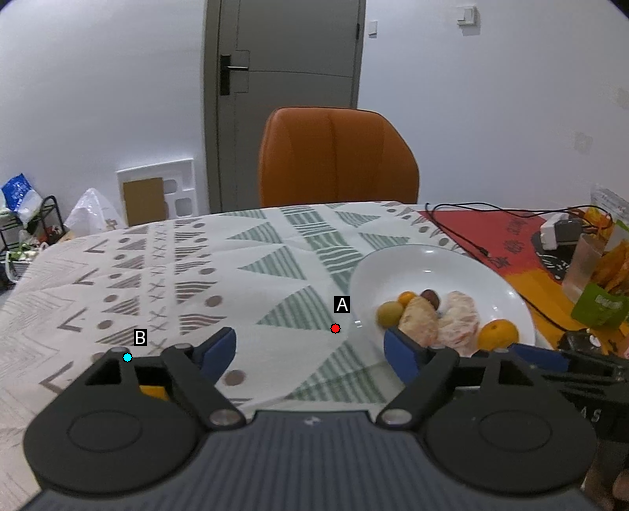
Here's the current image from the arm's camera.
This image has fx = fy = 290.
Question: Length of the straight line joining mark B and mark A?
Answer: 21.8 cm.

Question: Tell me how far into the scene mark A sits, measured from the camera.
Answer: 27.9 cm.

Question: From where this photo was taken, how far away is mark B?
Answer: 8.1 cm.

